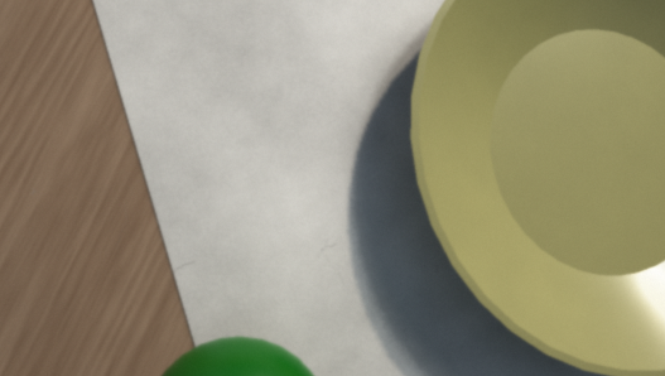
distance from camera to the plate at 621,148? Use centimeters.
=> 30.1 cm
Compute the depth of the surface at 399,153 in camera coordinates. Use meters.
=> 0.286 m
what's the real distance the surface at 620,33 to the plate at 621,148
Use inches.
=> 1.9 in
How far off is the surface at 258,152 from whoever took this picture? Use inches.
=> 10.8 in
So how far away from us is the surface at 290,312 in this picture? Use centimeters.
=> 26.7 cm
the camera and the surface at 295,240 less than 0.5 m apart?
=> yes
